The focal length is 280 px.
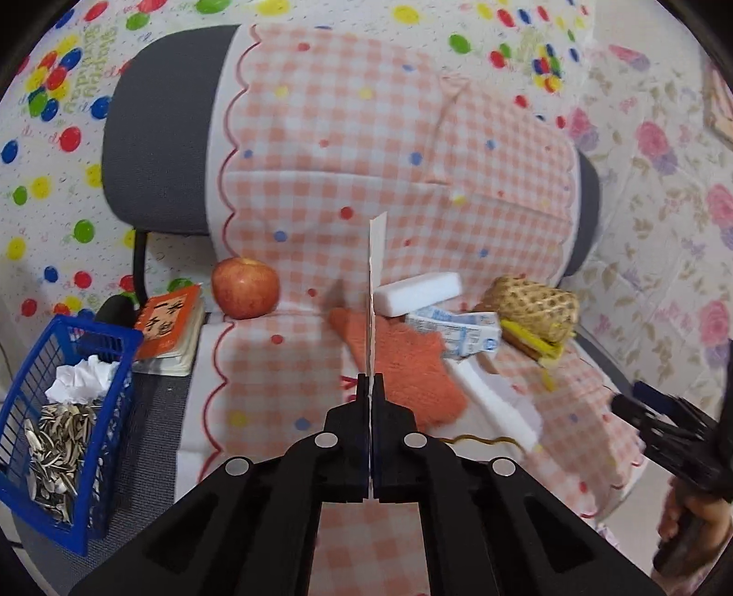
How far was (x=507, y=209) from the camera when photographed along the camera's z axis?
363 millimetres

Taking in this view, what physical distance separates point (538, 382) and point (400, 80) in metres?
0.402

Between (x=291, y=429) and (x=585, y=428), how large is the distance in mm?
339

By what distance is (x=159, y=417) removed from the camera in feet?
0.550

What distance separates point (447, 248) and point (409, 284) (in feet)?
0.326

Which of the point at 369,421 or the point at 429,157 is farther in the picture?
the point at 429,157

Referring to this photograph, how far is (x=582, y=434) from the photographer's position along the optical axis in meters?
0.238

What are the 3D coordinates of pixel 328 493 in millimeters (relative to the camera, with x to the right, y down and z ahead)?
(-10, 52, 63)

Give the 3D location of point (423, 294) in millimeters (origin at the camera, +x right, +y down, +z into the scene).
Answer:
(64, -5, 319)

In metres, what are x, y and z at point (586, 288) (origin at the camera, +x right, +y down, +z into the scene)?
(0.596, -0.033, 0.606)

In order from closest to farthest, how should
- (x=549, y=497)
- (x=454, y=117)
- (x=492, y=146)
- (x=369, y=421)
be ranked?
(x=549, y=497)
(x=369, y=421)
(x=454, y=117)
(x=492, y=146)

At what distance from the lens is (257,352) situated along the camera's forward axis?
0.259m

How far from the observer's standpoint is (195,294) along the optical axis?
0.845ft

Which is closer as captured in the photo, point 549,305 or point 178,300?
point 178,300

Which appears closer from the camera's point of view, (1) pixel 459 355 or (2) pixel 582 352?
(1) pixel 459 355

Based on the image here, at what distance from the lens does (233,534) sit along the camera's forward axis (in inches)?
1.61

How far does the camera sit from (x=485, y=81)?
0.416 m

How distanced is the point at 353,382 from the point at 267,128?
0.266 m

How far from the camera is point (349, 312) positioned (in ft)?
1.060

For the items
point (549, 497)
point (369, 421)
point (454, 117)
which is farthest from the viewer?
point (454, 117)

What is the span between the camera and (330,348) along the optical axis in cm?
28.3

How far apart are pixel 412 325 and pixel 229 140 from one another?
0.283 meters

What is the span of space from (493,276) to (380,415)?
0.395m
